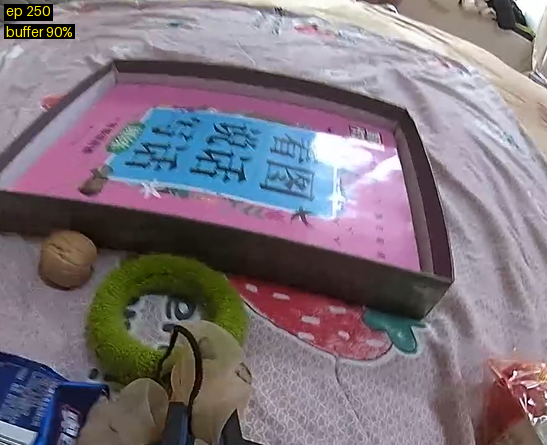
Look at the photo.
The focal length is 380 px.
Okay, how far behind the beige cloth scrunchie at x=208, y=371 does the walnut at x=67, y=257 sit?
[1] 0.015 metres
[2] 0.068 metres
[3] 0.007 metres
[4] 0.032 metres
2

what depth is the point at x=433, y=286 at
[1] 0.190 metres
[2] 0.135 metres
1

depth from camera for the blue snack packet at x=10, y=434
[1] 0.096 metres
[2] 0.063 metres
1

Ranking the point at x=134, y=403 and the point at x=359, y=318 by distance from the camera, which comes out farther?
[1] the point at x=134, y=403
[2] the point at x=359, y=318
2

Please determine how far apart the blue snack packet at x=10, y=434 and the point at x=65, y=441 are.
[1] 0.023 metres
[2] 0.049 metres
1

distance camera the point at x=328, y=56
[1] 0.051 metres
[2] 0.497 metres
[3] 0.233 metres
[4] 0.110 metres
2

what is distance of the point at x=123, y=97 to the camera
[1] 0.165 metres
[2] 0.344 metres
2

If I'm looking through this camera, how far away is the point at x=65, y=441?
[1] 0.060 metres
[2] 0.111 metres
2

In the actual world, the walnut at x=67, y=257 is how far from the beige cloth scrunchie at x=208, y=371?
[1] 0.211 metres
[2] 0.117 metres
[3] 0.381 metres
2

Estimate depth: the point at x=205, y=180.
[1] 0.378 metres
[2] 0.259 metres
2

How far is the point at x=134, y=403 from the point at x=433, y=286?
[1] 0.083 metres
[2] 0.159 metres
2

